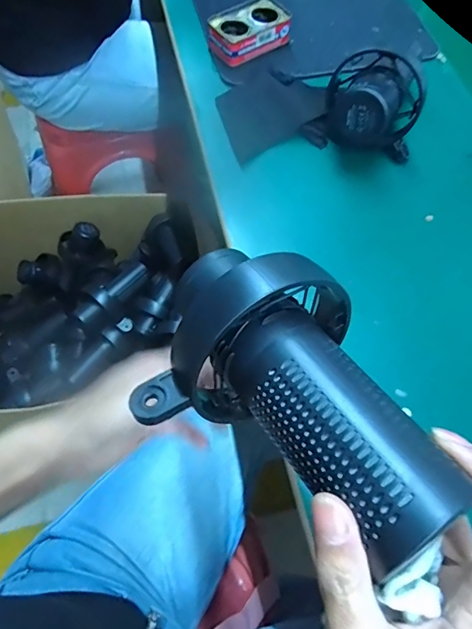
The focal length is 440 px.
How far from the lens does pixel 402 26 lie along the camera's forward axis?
585 mm

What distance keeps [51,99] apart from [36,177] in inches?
25.08

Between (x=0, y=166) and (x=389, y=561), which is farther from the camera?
(x=0, y=166)

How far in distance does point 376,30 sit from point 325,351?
1.874 feet

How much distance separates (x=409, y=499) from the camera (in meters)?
0.15

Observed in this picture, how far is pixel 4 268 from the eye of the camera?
3.468ft

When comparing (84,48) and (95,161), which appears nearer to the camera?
(84,48)

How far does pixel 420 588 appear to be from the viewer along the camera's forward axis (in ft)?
0.57

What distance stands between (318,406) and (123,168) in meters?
1.36

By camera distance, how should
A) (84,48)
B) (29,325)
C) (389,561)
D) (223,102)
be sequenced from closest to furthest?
(389,561), (223,102), (84,48), (29,325)

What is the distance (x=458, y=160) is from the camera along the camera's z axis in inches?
19.51

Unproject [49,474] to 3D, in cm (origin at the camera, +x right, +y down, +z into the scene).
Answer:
(-13.2, 11.4, 30.9)

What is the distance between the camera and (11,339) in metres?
1.04

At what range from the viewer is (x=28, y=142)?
1.50 metres

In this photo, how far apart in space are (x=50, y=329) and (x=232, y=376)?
913 millimetres

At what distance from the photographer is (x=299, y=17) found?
0.60m

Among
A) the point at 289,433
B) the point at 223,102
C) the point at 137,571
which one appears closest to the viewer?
the point at 289,433

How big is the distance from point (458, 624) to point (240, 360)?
13.1 centimetres

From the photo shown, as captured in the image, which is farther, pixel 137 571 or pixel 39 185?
pixel 39 185

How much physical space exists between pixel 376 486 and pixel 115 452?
228 millimetres

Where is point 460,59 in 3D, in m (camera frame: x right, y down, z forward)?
(0.304, -0.346, 0.589)

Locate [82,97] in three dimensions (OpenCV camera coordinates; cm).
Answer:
(-27.5, -38.9, 77.6)

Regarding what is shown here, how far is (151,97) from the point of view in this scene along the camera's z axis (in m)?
0.80
